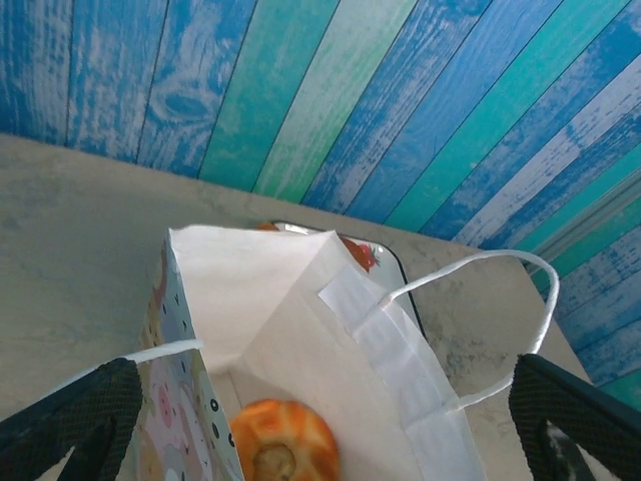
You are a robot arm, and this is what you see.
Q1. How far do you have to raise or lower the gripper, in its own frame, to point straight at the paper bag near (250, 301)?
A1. You'd move 114 millimeters down.

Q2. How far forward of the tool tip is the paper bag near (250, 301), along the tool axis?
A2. Around 189 millimeters forward.

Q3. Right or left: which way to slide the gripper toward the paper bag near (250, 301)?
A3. Left for the paper bag near (250, 301).

